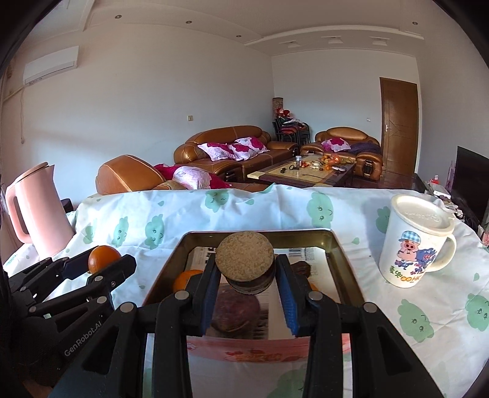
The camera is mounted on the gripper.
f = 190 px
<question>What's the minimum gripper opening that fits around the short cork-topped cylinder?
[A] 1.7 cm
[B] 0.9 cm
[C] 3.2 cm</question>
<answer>[C] 3.2 cm</answer>
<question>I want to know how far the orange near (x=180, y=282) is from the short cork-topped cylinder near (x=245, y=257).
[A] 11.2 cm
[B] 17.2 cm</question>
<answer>[A] 11.2 cm</answer>
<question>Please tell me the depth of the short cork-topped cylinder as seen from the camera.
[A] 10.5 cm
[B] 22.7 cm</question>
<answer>[A] 10.5 cm</answer>
